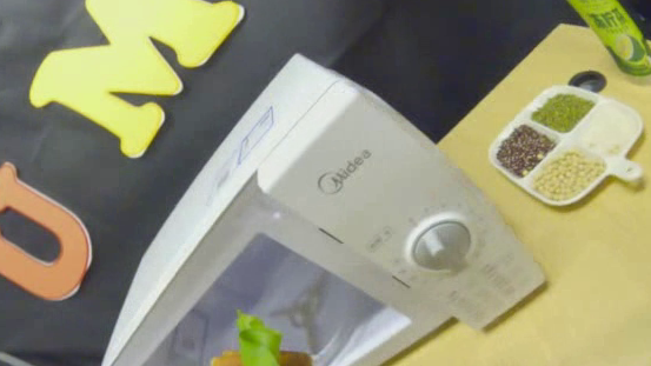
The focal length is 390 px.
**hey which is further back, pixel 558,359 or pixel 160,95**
pixel 160,95

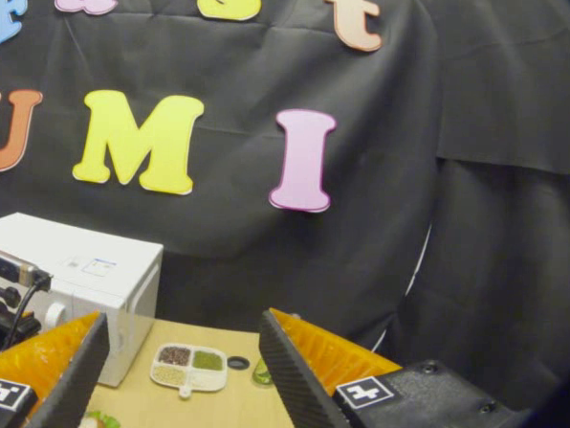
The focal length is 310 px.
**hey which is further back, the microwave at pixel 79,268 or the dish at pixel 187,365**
the dish

